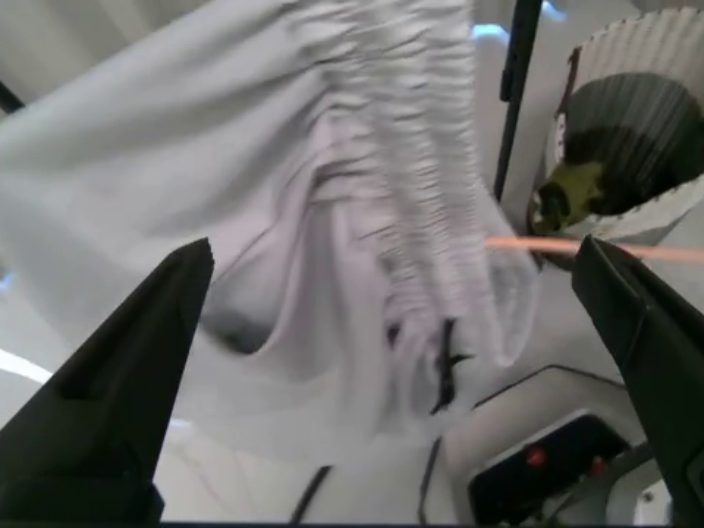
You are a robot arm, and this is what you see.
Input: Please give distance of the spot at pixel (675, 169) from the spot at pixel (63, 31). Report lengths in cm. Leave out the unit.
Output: 141.4
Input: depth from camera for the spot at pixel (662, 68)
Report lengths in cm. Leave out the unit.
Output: 104.8
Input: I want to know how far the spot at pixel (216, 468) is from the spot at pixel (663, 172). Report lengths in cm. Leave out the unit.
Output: 130.8
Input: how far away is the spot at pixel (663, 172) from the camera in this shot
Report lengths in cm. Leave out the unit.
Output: 114.8
